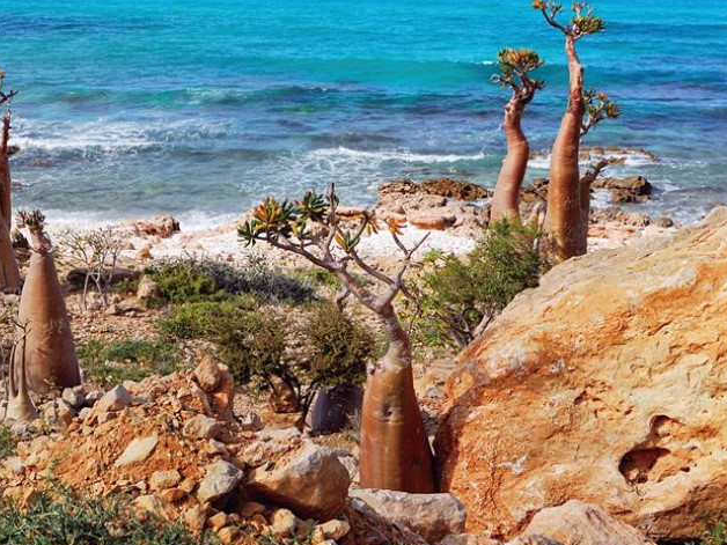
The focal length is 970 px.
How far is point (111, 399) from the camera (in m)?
6.809
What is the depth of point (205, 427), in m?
6.359
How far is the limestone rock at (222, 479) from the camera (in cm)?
564.8
